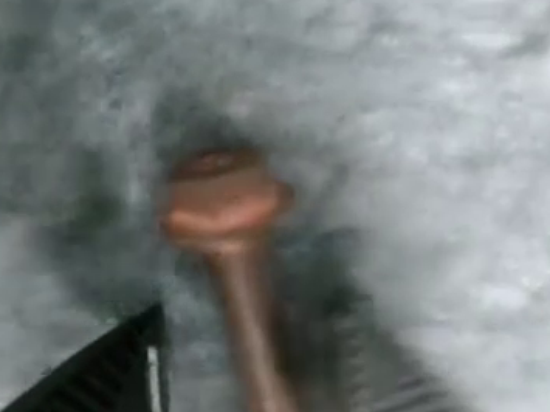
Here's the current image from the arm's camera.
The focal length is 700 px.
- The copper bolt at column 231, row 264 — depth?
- about 4 in
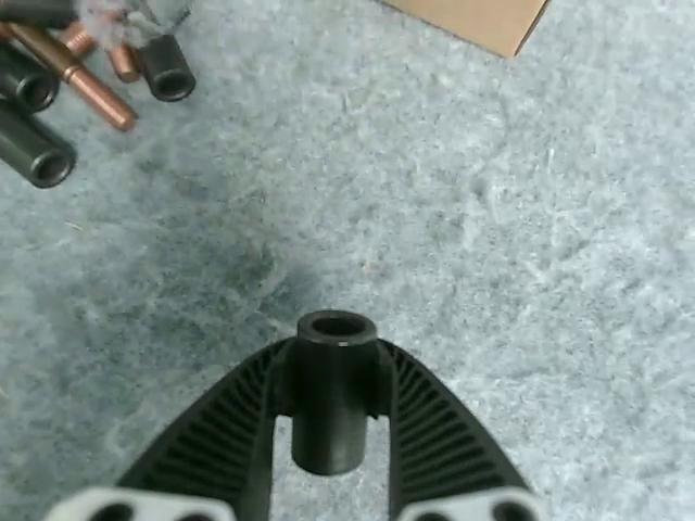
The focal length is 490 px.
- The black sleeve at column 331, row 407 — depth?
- about 4 in
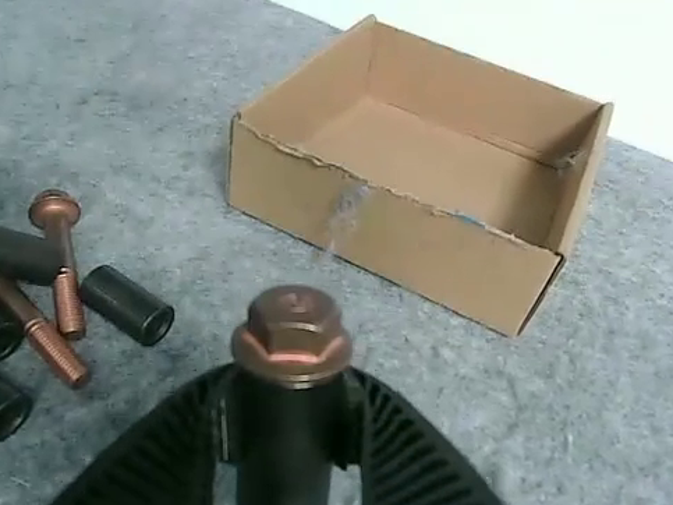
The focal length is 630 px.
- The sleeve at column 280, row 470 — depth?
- about 4 in
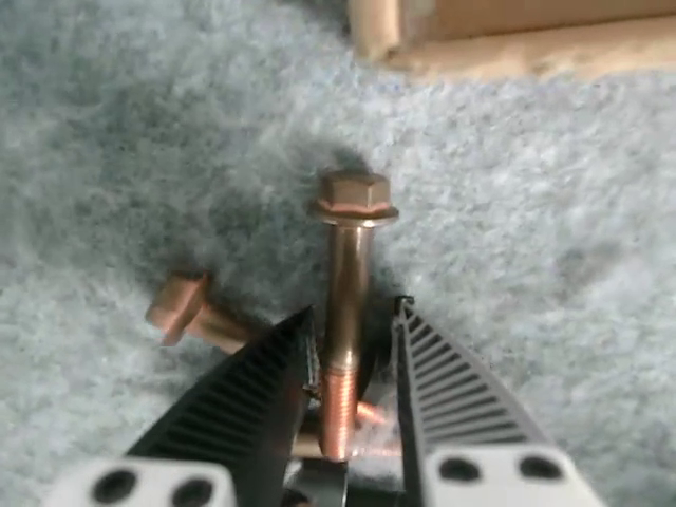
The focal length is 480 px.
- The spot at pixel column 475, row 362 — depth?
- about 4 in
